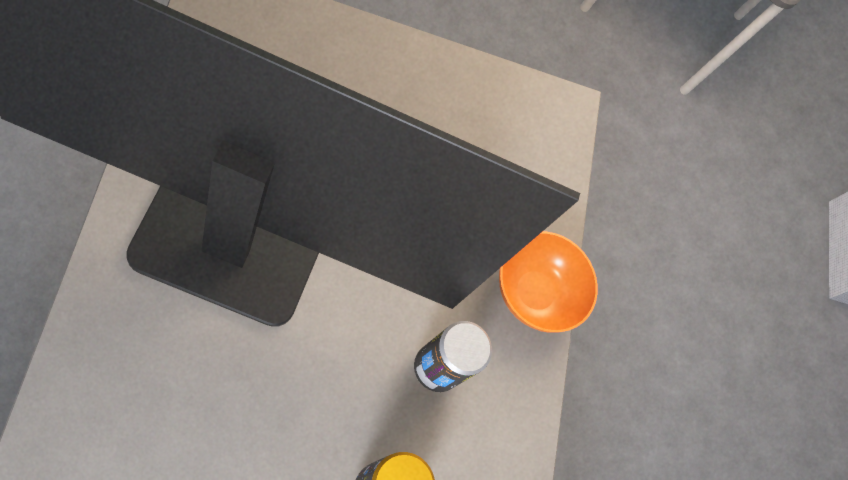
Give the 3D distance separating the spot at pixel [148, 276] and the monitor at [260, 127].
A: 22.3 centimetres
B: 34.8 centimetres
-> B
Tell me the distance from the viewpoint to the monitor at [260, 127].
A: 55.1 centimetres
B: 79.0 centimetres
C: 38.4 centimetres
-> B
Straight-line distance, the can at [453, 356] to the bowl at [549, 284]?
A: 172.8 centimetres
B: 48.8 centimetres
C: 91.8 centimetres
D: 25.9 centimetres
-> D
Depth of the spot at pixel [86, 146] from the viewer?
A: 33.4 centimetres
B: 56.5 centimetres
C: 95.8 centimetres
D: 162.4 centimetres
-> C
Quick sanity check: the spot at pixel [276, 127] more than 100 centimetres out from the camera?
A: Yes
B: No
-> B
